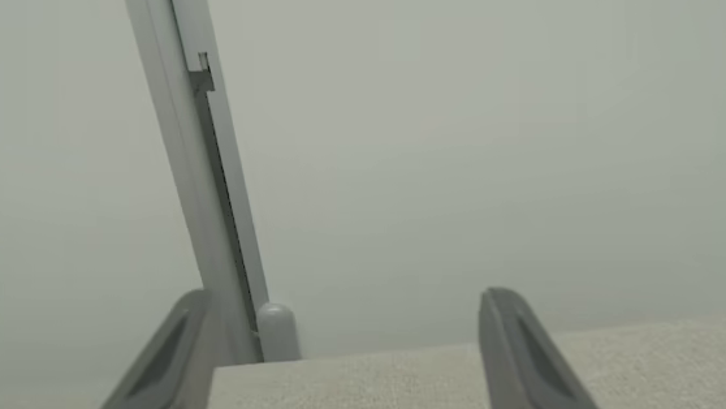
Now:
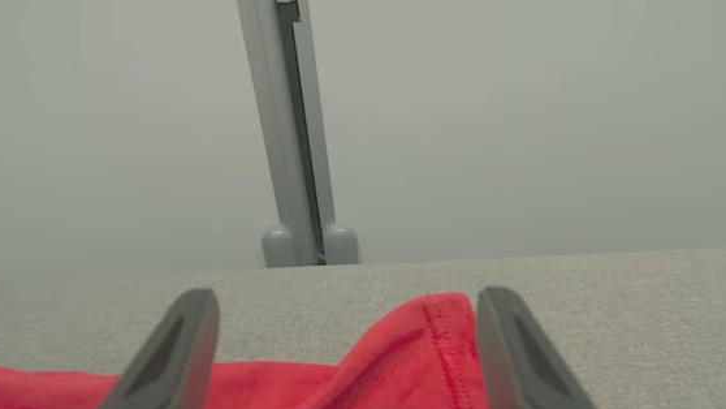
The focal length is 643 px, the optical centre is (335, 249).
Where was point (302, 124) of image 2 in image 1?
[226, 199]
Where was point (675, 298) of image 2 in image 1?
[635, 396]
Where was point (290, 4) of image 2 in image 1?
[203, 73]
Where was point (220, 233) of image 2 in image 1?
[144, 321]
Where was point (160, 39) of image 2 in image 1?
[64, 117]
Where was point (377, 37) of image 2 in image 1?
[299, 104]
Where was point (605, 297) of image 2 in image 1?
hidden
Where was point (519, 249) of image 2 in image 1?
[469, 319]
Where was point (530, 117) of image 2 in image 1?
[467, 180]
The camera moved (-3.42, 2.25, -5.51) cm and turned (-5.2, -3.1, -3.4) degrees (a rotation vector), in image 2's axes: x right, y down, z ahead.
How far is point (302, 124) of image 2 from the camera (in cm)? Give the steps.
Match in image 1: (226, 199)
Lens distortion: small
With the camera's turn undone = (226, 199) rotated by (5.2, 3.1, 3.4) degrees = (265, 135)
Parallax in x = 265 − 302 = -37 px
Pixels from centre = 265 − 335 = -70 px
Depth = (focal length × move right − pixels from centre × move ahead) ÷ parallax = (643 × (-3.42) − (-70) × (-5.51)) ÷ (-37) = (-2199.06 − 385.7) ÷ (-37) = -2584.76 ÷ (-37) = 69.9 cm
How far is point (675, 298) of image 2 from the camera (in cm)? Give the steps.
Match in image 1: (635, 396)
Lens distortion: small
With the camera's turn undone = (635, 396) rotated by (5.2, 3.1, 3.4) degrees = (665, 357)
Parallax in y = 357 − 298 = 59 px
Pixels from centre = 357 − 249 = 108 px
Depth = (focal length × move down − pixels from centre × move ahead) ÷ parallax = (643 × 2.25 − 108 × (-5.51)) ÷ 59 = (1446.75 − (-595.08)) ÷ 59 = 2041.83 ÷ 59 = 34.6 cm
